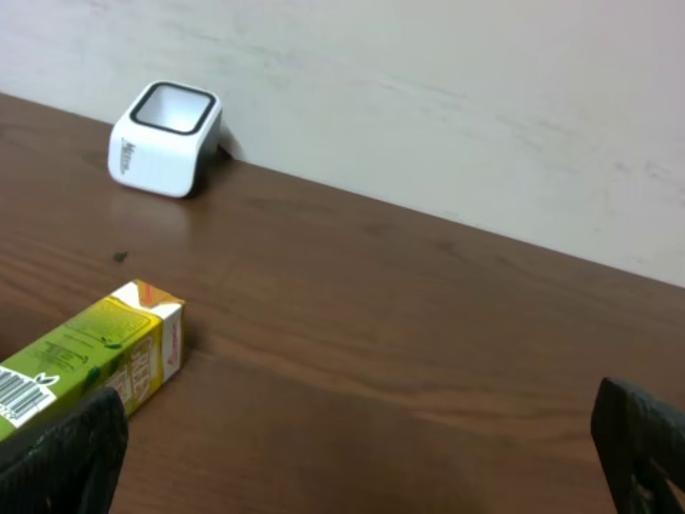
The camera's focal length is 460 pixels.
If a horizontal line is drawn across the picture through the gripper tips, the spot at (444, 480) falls below it.
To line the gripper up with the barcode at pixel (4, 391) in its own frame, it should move 5.8 inches left and 2.4 inches down.
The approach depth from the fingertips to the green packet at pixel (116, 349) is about 4.6 inches.
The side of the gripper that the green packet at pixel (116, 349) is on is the left.
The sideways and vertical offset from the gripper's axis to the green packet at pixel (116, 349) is 4.6 inches left and 2.6 inches down.
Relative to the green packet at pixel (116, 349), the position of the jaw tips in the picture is lower.
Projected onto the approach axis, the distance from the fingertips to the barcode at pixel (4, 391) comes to 3.1 inches.
